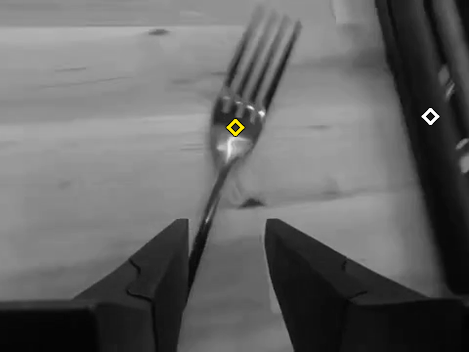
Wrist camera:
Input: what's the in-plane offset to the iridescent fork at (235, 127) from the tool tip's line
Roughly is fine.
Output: right by 5 mm / up by 26 mm
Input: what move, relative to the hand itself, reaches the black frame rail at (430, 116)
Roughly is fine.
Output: right by 105 mm / up by 28 mm / forward by 66 mm
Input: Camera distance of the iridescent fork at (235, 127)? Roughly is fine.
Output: approx. 145 mm
